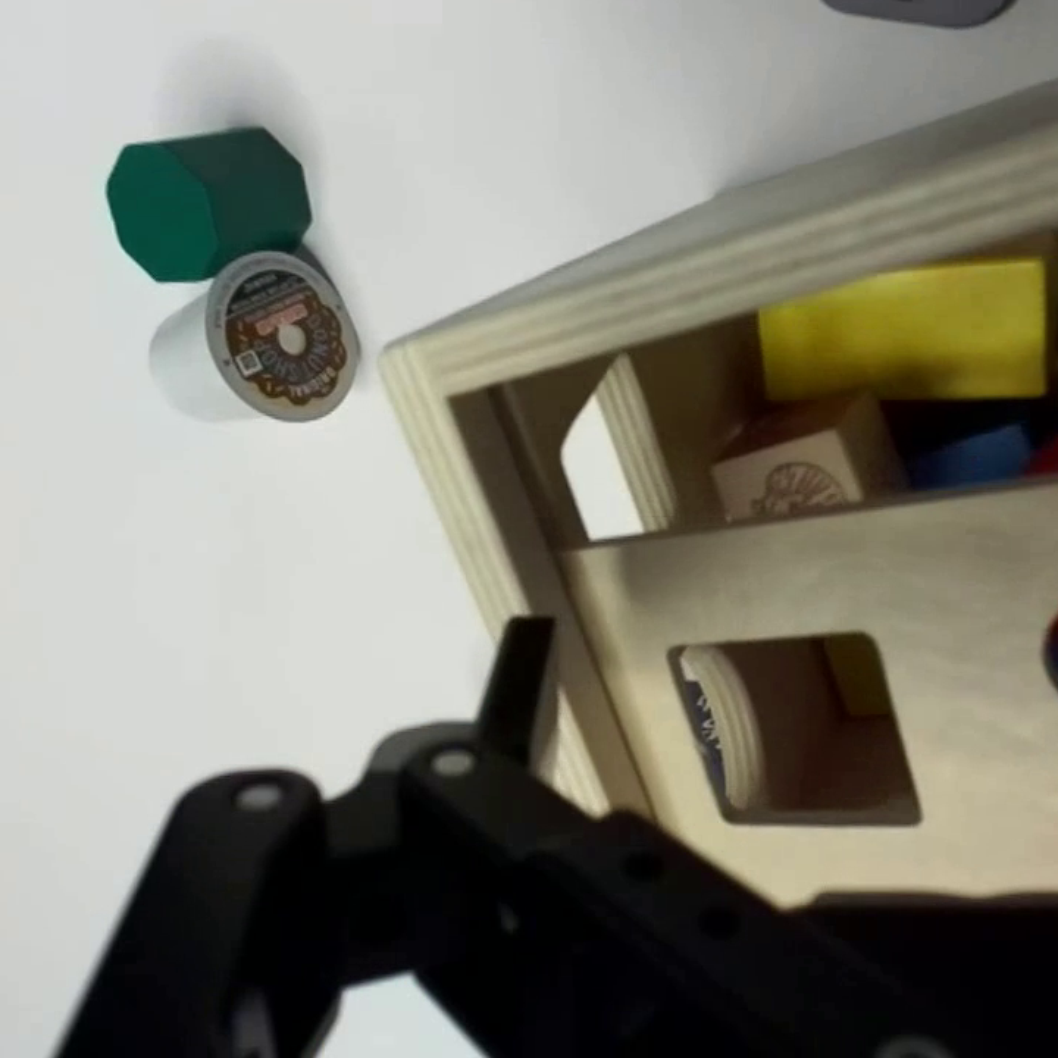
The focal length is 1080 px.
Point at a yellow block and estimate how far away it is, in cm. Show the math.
Position in the image: (920, 332)
Opposite edges: (760, 335), (1048, 327)
Span in the image = sqrt((1048 - 760)**2 + (335 - 327)**2) = 288 px
True span ~ 6.4 cm
Depth = focal length * true span / span in the image = 1080 * 6.4 / 288 = 24.0 cm
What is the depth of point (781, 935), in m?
0.083
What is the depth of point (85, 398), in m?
0.405
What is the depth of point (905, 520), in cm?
15.1
